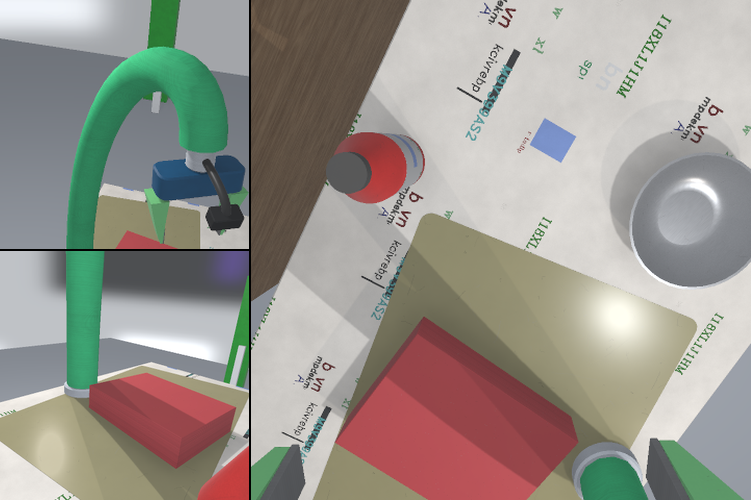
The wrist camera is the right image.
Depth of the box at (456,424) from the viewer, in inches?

around 20.9 inches

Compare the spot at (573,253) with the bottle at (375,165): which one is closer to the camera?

the bottle at (375,165)

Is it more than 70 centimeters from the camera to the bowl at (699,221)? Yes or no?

no

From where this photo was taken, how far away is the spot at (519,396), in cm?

around 54.2 centimeters

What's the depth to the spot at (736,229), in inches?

around 20.5 inches

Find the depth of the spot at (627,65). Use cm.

around 49.2 centimeters

